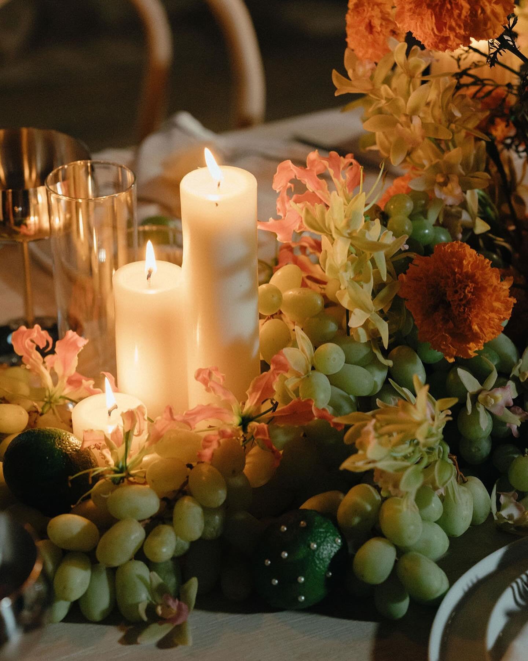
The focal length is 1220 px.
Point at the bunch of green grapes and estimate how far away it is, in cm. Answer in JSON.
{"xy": [154, 532], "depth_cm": 66.8}
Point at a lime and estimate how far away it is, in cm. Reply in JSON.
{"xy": [299, 560], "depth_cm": 66.5}
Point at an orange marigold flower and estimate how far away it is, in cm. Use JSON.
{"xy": [456, 299], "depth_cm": 70.6}
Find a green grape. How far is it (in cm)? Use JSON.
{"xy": [98, 594], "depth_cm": 66.3}
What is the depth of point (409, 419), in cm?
64.7
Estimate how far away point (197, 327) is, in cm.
73.5
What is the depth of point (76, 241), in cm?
83.7
